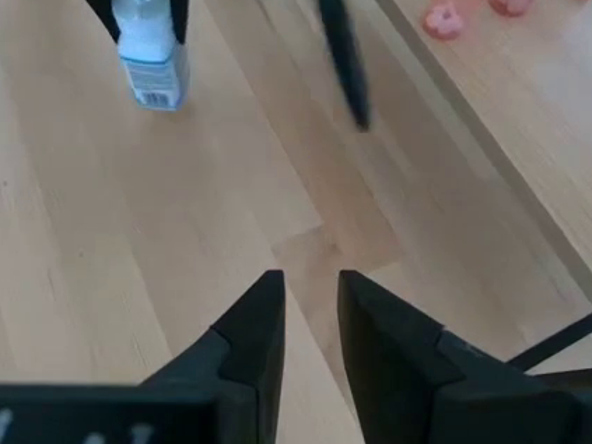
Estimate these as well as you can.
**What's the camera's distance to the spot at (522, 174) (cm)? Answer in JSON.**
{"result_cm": 22.0}

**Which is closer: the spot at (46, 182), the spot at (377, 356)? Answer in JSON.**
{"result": "spot at (377, 356)"}

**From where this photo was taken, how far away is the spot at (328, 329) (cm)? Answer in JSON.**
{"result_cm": 32.5}

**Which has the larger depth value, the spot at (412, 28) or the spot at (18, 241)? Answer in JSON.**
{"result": "spot at (18, 241)"}

